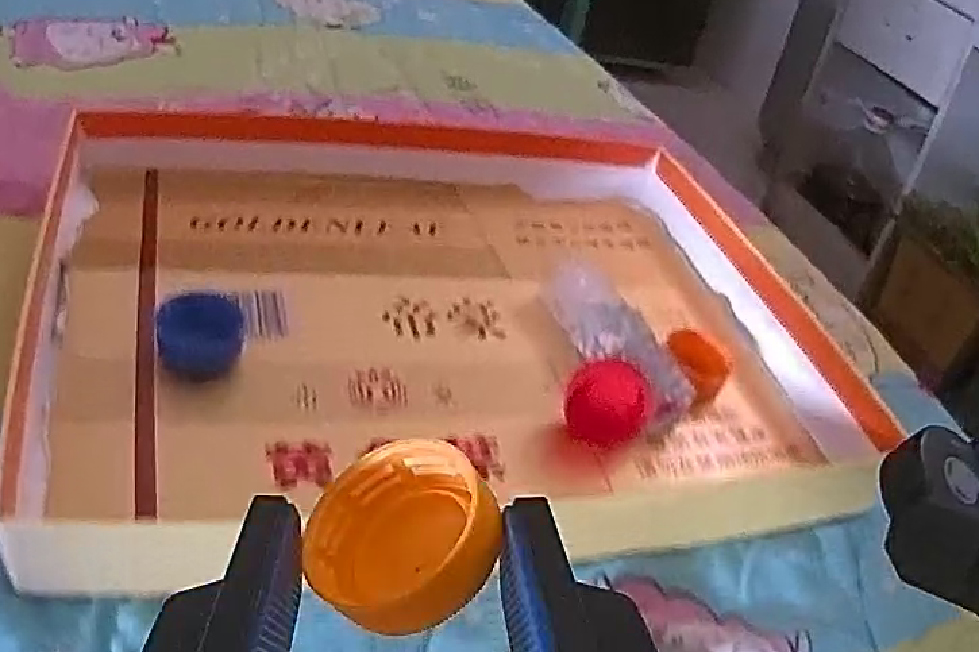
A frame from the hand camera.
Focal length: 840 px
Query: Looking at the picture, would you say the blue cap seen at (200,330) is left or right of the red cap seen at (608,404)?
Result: left
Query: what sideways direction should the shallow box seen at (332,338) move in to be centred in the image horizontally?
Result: right
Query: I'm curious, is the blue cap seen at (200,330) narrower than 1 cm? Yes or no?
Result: no
